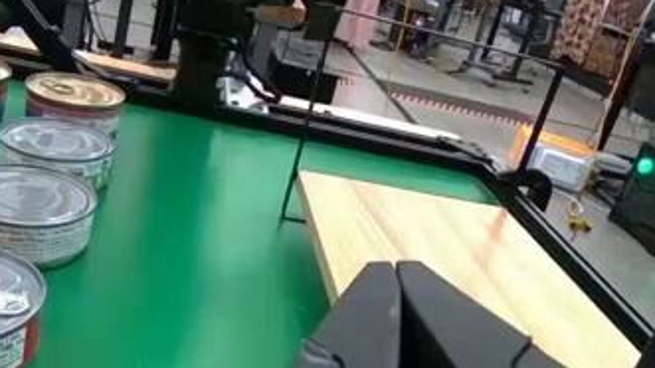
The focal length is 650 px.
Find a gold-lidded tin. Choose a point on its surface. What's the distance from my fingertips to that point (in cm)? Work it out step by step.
Where the fingertips would meet: pixel (384, 297), depth ≈ 10.9 cm
Gold-lidded tin: pixel (72, 97), depth ≈ 57.6 cm
Ahead = object depth - fingertip depth = 57.6 - 10.9 = 46.7 cm
Right of the fingertips ≈ -23.4 cm
Down from the fingertips ≈ -9.9 cm
Total distance = √(ahead² + right² + down²) = √(46.7² + (-23.4)² + (-9.9)²) = 53.2 cm
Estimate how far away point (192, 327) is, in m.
0.37
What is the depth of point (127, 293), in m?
0.38
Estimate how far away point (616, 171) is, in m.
3.80
